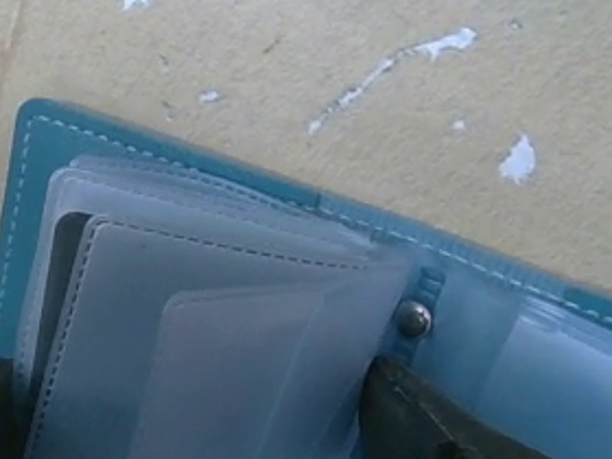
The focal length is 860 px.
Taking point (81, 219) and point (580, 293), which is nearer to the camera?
point (81, 219)

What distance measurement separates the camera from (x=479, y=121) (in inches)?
5.64

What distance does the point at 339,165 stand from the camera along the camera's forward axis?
0.150 m

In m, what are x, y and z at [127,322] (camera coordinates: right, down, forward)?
(-0.027, 0.014, 0.127)

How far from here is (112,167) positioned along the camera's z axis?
0.154 m

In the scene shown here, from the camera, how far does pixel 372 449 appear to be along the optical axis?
0.456 feet

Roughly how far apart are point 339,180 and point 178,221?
0.036m

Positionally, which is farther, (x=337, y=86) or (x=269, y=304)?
(x=337, y=86)

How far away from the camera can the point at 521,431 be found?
139 mm

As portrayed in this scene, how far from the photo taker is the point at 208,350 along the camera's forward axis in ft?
0.413

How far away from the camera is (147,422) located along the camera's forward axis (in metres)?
0.126

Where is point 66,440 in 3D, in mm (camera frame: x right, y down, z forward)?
(-38, 33, 131)

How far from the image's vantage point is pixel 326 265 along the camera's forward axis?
12.9 cm

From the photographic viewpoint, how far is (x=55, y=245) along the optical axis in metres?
0.124

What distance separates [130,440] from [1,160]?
2.70 inches

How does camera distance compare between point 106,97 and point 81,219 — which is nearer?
point 81,219

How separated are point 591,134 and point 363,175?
36 mm

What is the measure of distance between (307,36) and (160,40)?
0.088 ft

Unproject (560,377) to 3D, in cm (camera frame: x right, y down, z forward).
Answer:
(3.8, 2.3, 13.5)

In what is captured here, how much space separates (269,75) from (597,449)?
0.262 feet

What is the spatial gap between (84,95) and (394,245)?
0.210 ft
